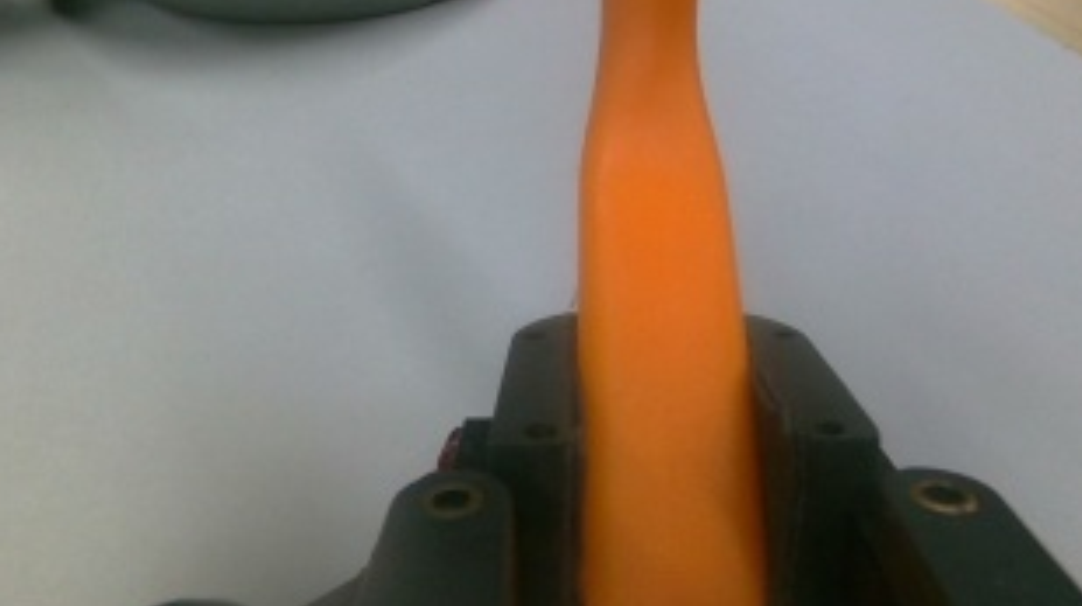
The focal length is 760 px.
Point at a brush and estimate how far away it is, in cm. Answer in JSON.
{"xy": [663, 422], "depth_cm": 8.8}
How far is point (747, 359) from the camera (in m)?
0.095
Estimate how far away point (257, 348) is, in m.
0.205
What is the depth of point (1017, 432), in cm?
19.9
